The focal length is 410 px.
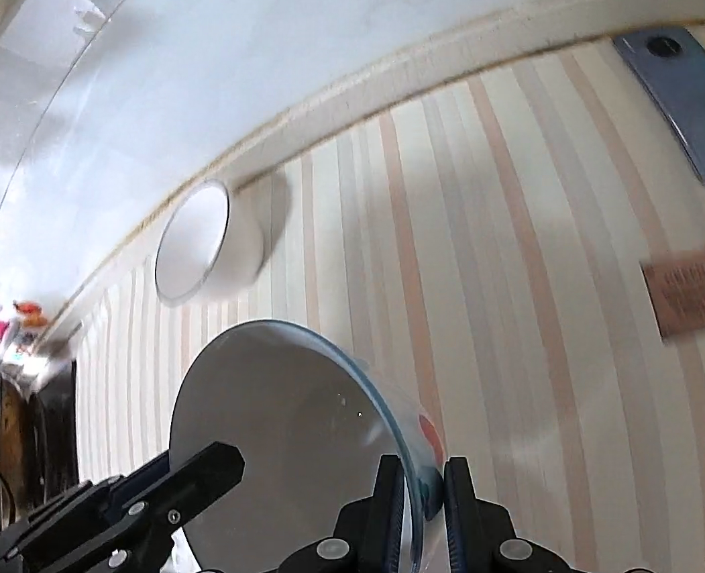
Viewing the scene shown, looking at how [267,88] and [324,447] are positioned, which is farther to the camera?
[267,88]

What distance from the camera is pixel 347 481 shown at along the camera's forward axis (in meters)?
0.143

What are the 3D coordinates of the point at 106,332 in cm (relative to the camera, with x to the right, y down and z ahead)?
(-37.3, 5.0, 54.2)

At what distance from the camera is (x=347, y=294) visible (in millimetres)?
297

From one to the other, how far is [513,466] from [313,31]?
32.8 cm

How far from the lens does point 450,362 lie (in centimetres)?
23.8

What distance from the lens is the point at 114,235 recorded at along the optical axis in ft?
1.524

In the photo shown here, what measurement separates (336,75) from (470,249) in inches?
7.53

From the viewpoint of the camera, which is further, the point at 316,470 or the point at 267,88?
the point at 267,88

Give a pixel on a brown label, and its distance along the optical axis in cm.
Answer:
(701,300), 16.5 cm

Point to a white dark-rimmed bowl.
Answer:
(193, 252)

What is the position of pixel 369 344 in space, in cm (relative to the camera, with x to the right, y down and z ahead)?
(1.1, 3.8, 27.4)

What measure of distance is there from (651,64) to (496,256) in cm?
20.0

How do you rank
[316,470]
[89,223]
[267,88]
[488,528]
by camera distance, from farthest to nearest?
[89,223]
[267,88]
[316,470]
[488,528]

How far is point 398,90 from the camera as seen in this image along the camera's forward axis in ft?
1.062

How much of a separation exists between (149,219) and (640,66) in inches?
19.73

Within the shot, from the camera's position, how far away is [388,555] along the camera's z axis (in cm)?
6.3

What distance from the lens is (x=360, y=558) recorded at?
63 millimetres

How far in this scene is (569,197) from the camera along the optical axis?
0.744 feet
